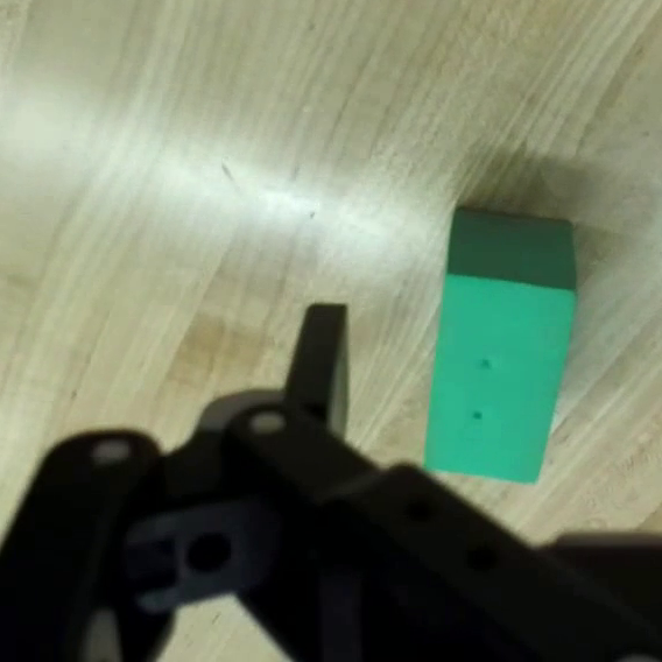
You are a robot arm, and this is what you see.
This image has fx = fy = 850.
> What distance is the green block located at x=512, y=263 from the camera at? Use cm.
24.4 cm
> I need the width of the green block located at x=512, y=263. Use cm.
3.7 cm
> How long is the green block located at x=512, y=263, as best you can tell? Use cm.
8.4 cm
